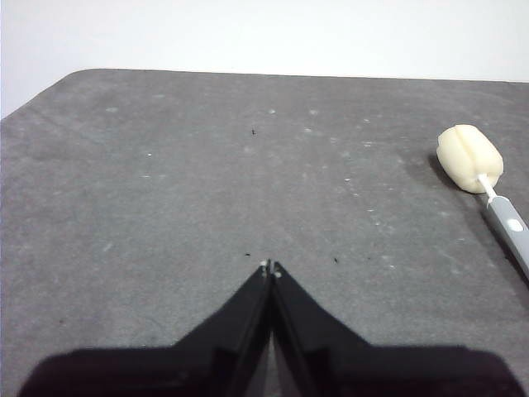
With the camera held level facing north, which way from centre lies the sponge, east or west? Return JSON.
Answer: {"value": "east"}
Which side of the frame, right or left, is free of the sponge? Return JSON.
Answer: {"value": "left"}
